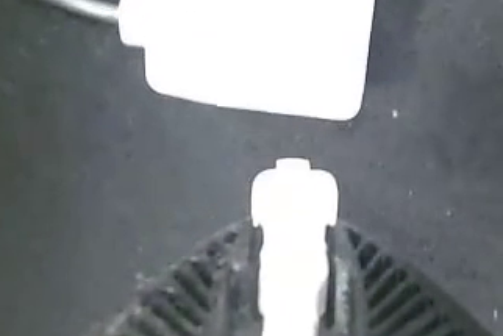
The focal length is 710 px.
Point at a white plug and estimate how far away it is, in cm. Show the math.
Pixel: (296, 246)
Opposite edges: (260, 276), (328, 276)
Apparent size = 328 - 260 = 68 px
Real size: about 1.2 cm
Depth = focal length * real size / apparent size = 710 * 1.2 / 68 = 12.5 cm
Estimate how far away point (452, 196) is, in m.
0.185
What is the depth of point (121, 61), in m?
0.172
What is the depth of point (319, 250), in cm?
12.6
